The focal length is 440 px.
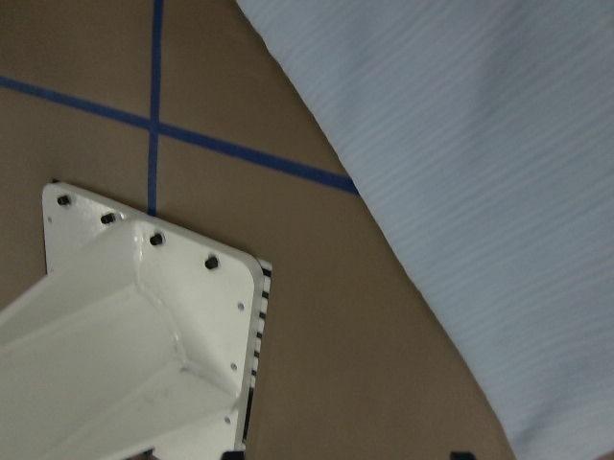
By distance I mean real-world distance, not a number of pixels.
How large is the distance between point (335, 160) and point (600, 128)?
0.154 metres

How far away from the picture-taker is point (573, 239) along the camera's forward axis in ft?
0.806

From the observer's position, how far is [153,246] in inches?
15.53

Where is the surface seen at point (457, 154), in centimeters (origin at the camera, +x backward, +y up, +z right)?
(-26.6, 4.4, 8.9)

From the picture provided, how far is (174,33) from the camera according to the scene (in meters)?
0.339

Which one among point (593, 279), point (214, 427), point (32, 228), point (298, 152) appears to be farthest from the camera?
point (32, 228)

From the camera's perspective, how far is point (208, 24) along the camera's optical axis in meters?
0.323

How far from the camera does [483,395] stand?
0.986 feet

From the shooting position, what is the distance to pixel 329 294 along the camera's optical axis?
0.336m

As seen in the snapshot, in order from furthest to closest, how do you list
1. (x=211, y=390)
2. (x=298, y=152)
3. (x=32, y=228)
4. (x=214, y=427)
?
(x=32, y=228) > (x=214, y=427) > (x=211, y=390) > (x=298, y=152)

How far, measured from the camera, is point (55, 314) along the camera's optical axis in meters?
0.347

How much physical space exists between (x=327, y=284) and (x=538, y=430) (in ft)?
0.545

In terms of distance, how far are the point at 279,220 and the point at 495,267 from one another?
155 mm

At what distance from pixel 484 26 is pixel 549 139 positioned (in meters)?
0.072

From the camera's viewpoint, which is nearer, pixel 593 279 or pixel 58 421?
pixel 593 279

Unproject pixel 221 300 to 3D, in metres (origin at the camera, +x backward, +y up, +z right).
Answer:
(-0.378, -0.061, -0.074)

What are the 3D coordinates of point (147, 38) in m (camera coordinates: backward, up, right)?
(-0.352, 0.151, -0.128)

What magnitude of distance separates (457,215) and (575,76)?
0.095 metres

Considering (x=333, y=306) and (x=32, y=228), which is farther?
(x=32, y=228)

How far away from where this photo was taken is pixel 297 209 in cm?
32.9

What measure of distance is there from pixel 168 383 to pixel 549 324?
30.9cm

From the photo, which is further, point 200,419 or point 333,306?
point 200,419

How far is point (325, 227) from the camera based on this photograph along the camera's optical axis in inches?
12.69
